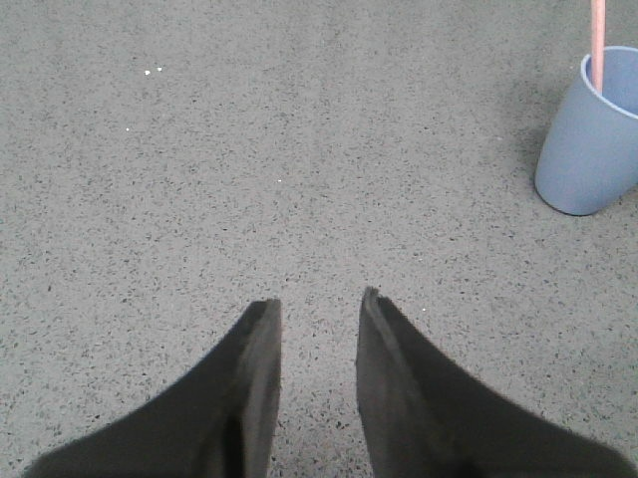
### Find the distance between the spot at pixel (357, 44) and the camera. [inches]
About 19.6 in from the camera.

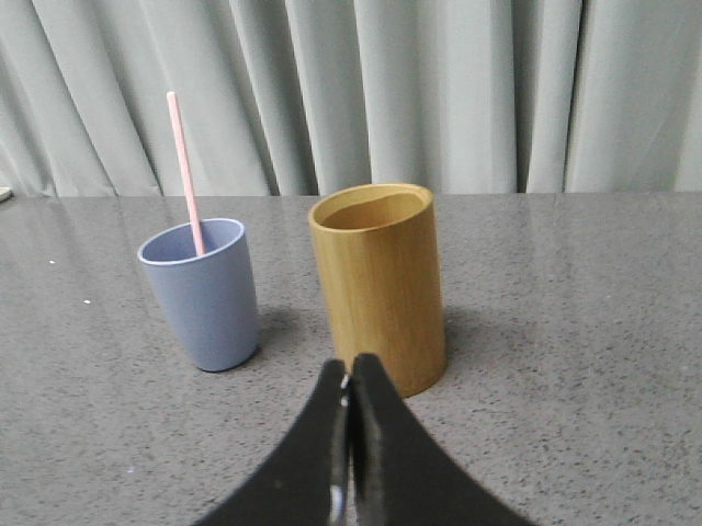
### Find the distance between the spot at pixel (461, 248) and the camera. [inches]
About 21.9 in from the camera.

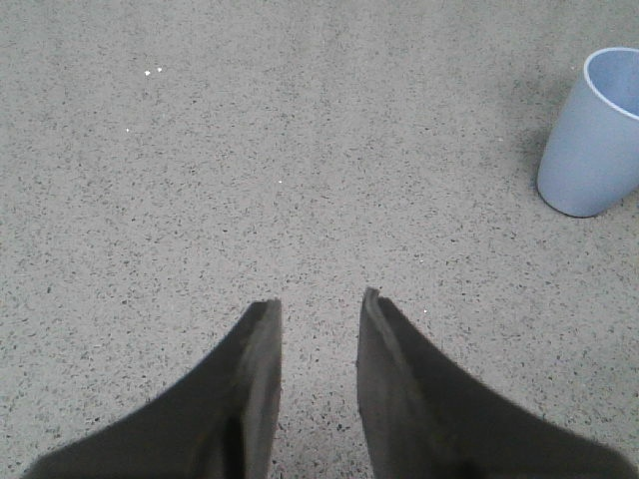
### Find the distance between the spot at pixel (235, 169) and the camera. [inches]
About 15.2 in from the camera.

